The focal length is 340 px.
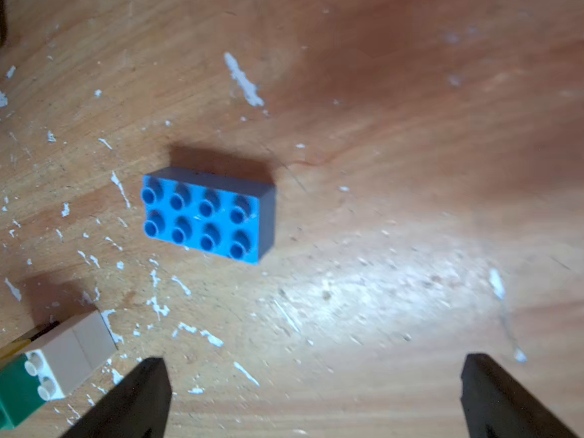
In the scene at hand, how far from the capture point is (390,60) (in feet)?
0.426

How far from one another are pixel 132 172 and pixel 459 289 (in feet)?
0.602

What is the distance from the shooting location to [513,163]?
12.5 centimetres

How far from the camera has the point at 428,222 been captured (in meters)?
0.146

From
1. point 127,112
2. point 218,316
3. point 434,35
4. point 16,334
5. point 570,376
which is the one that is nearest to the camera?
point 434,35

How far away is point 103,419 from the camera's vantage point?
0.262ft

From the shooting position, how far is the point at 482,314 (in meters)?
0.150

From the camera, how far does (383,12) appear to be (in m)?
0.125

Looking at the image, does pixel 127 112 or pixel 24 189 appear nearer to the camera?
pixel 127 112

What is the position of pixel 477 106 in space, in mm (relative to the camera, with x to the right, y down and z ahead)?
(73, -41, 123)

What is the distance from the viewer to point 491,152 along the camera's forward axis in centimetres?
12.7

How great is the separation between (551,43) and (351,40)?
7.2 centimetres

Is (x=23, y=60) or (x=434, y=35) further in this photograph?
(x=23, y=60)

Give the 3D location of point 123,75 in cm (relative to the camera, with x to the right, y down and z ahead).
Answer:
(-9.0, -7.3, 18.2)

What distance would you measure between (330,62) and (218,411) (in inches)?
8.43

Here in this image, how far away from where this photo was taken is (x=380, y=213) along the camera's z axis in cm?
15.3

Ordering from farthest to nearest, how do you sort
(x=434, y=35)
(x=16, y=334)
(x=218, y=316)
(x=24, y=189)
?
1. (x=16, y=334)
2. (x=24, y=189)
3. (x=218, y=316)
4. (x=434, y=35)

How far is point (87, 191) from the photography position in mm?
220

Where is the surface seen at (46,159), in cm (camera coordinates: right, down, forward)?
(-15.6, -3.7, 22.5)

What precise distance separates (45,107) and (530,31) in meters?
0.256

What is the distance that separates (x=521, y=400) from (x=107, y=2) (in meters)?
0.224

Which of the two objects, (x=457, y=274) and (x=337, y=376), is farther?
(x=337, y=376)

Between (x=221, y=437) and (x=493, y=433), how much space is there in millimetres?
204
